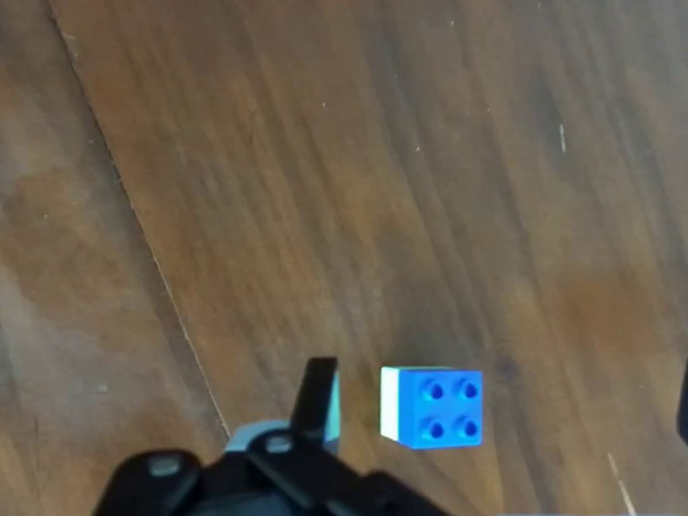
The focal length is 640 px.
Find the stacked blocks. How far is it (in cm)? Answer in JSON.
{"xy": [439, 408], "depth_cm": 26.3}
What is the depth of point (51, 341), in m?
0.252
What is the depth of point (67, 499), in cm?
25.2
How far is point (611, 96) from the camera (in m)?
0.354
